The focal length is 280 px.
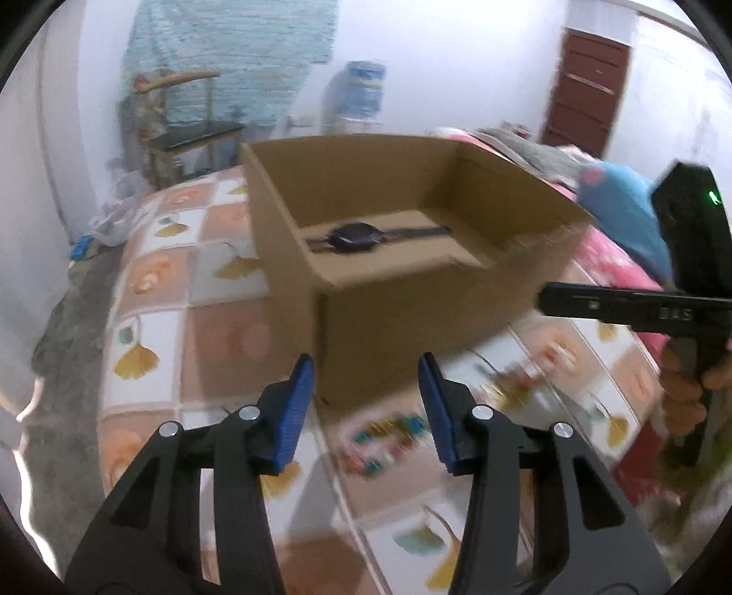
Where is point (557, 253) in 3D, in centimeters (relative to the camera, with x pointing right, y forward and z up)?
(15.2, 18.6, 3.0)

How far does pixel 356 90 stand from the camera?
1.377 m

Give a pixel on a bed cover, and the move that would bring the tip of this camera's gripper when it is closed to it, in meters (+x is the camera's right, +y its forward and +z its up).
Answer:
(151,293), offset (-0.214, 0.088, 0.033)

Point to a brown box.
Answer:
(412,256)

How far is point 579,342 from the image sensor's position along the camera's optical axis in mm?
247

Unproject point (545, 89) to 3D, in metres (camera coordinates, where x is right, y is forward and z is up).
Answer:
(1.766, 1.817, 2.010)

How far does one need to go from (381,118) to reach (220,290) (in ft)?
6.164

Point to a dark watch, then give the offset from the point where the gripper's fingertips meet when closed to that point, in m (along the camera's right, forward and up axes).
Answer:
[362,236], offset (-0.006, 0.162, 0.093)

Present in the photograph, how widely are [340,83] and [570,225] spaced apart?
1.784 meters

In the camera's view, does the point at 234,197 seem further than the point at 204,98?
No

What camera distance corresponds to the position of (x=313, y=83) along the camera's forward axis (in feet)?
4.591

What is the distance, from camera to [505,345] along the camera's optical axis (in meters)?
0.235

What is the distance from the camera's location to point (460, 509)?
13.1 centimetres

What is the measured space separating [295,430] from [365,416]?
0.107 m

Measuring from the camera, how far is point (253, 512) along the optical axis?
4.1 centimetres

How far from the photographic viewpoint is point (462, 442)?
0.064 meters

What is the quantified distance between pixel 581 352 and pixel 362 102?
5.659 ft

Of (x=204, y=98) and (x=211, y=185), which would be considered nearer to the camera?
(x=211, y=185)

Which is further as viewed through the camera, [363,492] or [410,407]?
[410,407]

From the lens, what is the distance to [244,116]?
1.370 meters
